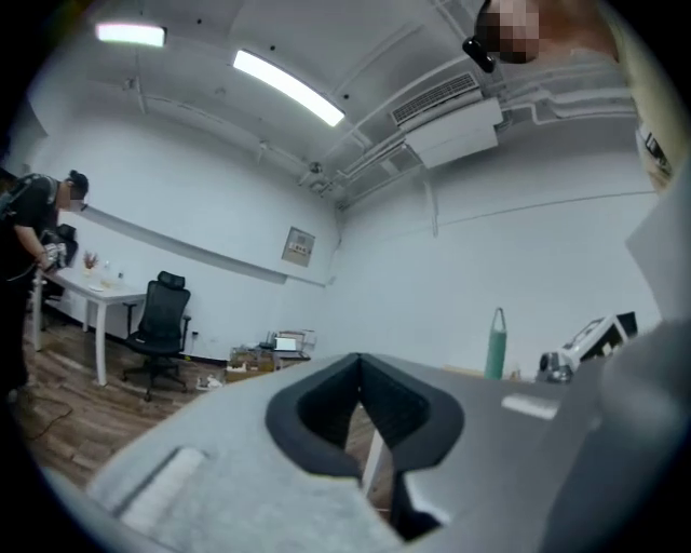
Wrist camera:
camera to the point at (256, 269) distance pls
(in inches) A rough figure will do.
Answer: Around 80 in
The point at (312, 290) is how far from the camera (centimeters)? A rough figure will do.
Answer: Around 256 cm
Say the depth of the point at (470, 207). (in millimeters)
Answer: Around 1335 mm
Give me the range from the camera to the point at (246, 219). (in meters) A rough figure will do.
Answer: Around 1.88 m
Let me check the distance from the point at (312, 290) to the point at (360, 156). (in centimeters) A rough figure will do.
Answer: Around 211 cm
